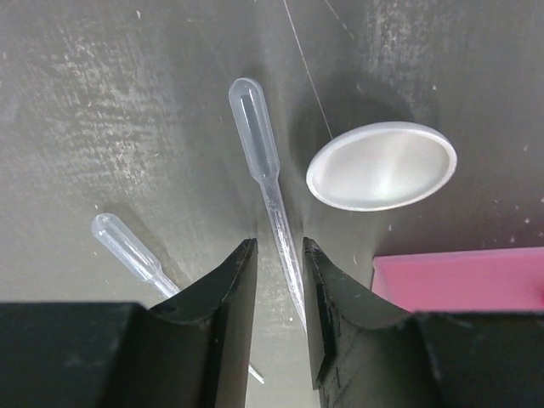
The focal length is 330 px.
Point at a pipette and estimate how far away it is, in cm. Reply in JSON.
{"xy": [246, 95], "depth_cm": 11.9}
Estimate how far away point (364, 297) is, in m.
0.082
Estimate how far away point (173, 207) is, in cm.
14.5
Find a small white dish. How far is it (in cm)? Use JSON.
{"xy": [388, 165], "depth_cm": 12.6}
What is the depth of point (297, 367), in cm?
21.8
